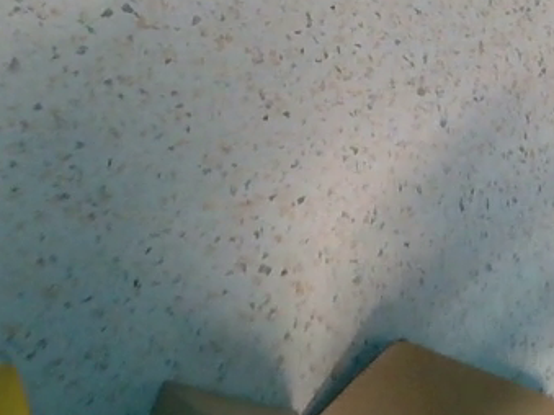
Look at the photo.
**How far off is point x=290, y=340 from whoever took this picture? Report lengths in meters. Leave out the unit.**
0.228

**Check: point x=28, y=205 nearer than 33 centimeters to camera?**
yes

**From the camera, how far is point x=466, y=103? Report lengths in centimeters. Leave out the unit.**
27.2

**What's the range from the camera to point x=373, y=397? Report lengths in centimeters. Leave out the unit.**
24.4

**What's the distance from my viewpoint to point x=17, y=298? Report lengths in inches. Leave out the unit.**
7.3

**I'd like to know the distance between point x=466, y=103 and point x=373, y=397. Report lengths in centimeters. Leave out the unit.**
13.0

